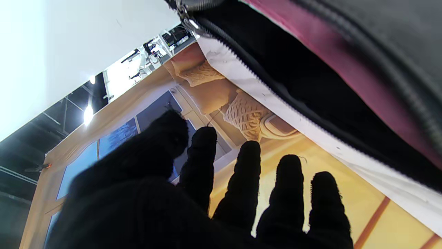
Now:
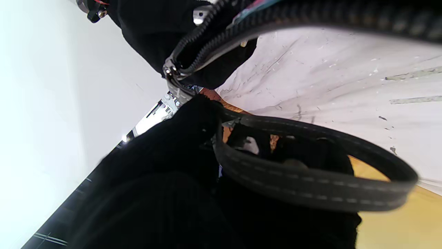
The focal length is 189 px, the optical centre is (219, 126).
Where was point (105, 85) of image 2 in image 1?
[80, 12]
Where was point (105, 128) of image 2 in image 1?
[75, 62]
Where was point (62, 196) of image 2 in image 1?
[15, 125]
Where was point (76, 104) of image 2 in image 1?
[43, 25]
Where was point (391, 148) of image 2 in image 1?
hidden
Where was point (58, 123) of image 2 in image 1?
[19, 42]
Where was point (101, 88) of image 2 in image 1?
[76, 13]
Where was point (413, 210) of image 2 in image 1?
[344, 190]
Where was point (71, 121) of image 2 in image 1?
[34, 43]
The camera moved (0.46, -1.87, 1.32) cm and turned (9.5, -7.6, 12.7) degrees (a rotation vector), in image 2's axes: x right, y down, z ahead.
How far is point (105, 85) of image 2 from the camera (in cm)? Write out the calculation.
Match in image 1: (80, 12)
Lens distortion: small
Without the rotation = (80, 12) rotated by (-9.5, 7.6, -12.7) degrees = (108, 83)
Parallax in x = 108 - 105 = 3 px, too small to triangulate
Depth ≈ 110.0 cm
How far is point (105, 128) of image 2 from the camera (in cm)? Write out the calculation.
Match in image 1: (75, 62)
Lens distortion: small
Without the rotation = (75, 62) rotated by (-9.5, 7.6, -12.7) degrees = (108, 126)
Parallax in x = 108 - 105 = 3 px, too small to triangulate
Depth ≈ 124.7 cm
